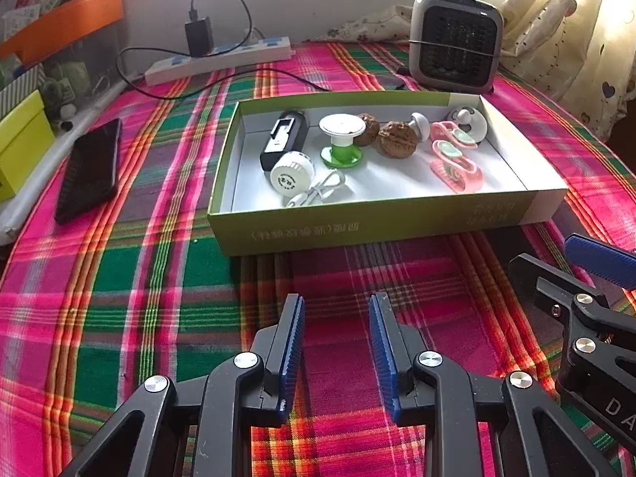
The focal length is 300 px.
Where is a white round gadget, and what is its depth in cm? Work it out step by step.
Location: (293, 171)
Endpoints: (280, 194), (306, 155)
Span in the image = sqrt((306 - 280)^2 + (194 - 155)^2) = 47 px
Actual span: about 3.1 cm
Depth = focal length * actual span / span in the image = 300 * 3.1 / 47 = 19.8 cm
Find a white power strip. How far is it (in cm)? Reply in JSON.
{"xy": [269, 50], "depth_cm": 41.4}
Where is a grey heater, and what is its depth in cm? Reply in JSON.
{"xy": [454, 32], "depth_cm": 29.3}
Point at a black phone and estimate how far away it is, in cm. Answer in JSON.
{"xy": [92, 165], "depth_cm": 23.2}
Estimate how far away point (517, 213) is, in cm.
18.1
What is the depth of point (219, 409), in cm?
5.8
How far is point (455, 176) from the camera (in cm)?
21.5
